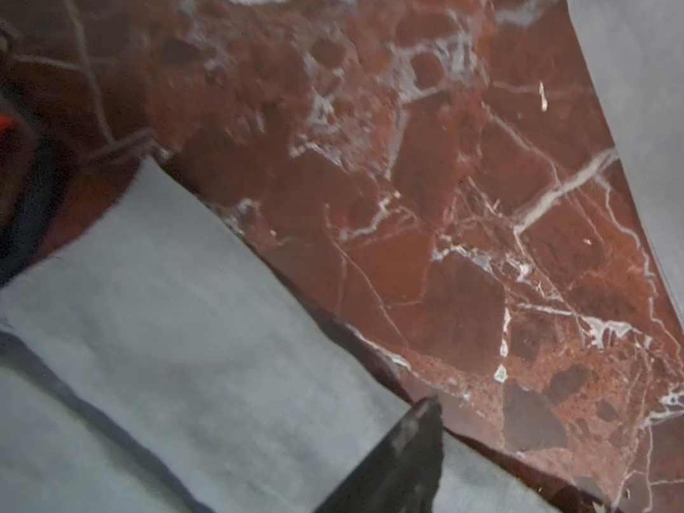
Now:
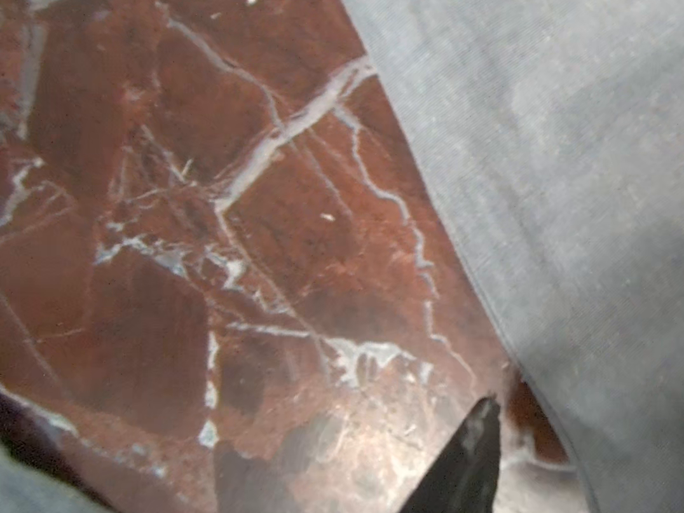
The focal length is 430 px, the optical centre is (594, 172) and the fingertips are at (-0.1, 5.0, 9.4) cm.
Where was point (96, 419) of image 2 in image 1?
[424, 360]
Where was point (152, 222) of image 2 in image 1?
[471, 237]
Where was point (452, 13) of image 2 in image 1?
[661, 118]
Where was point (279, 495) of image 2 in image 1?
[546, 416]
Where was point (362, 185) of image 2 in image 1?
[611, 223]
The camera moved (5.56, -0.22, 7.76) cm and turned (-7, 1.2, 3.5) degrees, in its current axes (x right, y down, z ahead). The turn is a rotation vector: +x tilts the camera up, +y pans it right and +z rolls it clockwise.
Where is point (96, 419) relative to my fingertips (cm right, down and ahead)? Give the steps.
In image 1: (424, 360)
Lens distortion: small
Without the rotation = (424, 360) rotated by (7, -1.2, -3.5) degrees = (431, 311)
Disparity in x = 431 - 96 = 335 px
Pixels from centre = 431 - 594 = -163 px
Depth = (focal length * move right - pixels from centre * move ahead) / disparity = (430 * 5.56 - (-163) * 7.76) / 335 = (2390.8 - (-1264.88)) / 335 = 3655.68 / 335 = 10.9 cm
Right of the camera: about -12.7 cm
Down from the camera: about 5.9 cm
From the fingertips = (right, down, depth) - fingertips = (-12.7, 5.9, 10.9) - (-0.1, 5.0, 9.4) = (-12.6, 0.9, 1.5) cm
Between the fingers? no
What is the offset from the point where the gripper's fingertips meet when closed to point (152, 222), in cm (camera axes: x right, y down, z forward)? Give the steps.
In image 1: (471, 237)
Lens distortion: small
Without the rotation = (471, 237) rotated by (7, -1.2, -3.5) degrees = (465, 192)
Disparity in x = 465 - 152 = 313 px
Pixels from centre = 465 - 594 = -129 px
Depth = (focal length * move right - pixels from centre * move ahead) / disparity = (430 * 5.56 - (-129) * 7.76) / 313 = (2390.8 - (-1001.04)) / 313 = 3391.84 / 313 = 10.8 cm
Right of the camera = (x - centre x) * depth / focal length = (152 - 594) * 10.8 / 430 = -11.1 cm
Down from the camera = (y - centre y) * depth / focal length = (222 - 172) * 10.8 / 430 = 1.3 cm
From the fingertips = (right, down, depth) - fingertips = (-11.1, 1.3, 10.8) - (-0.1, 5.0, 9.4) = (-11.0, -3.7, 1.4) cm
Between the fingers? no
